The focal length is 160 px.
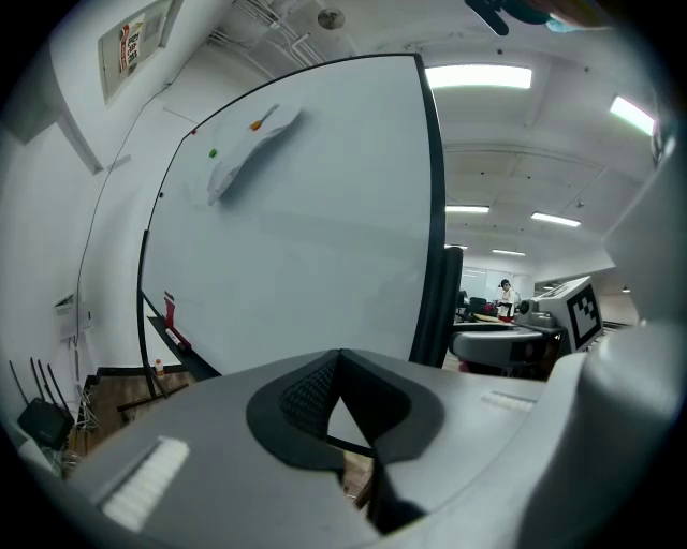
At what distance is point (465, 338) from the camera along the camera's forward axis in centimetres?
12.5
